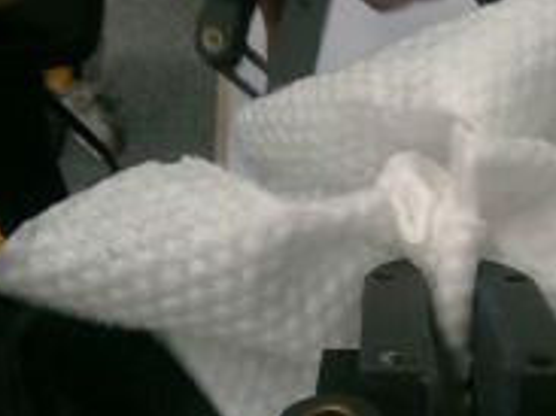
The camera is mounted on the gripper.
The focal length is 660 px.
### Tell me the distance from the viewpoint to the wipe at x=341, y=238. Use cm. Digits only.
10.6

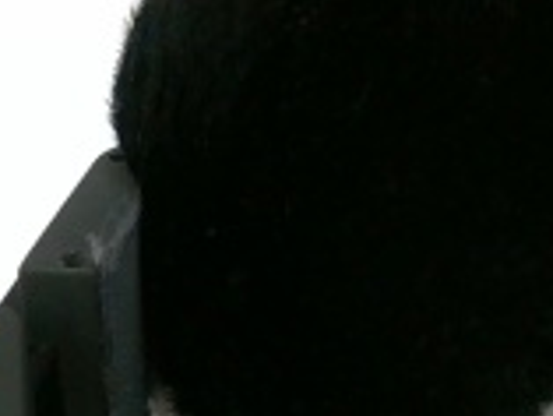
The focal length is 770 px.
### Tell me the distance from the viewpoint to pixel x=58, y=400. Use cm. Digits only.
7.7

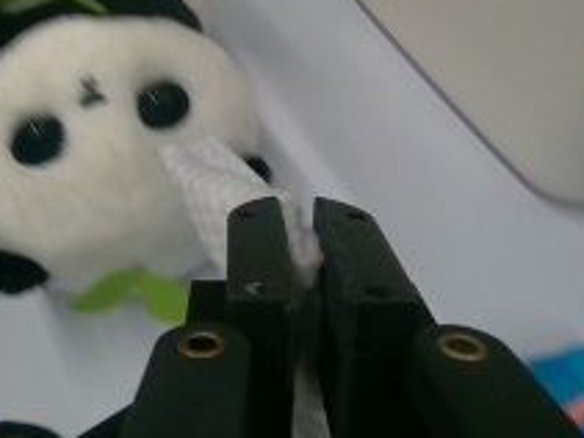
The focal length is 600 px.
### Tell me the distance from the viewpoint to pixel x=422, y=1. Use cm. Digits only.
33.0

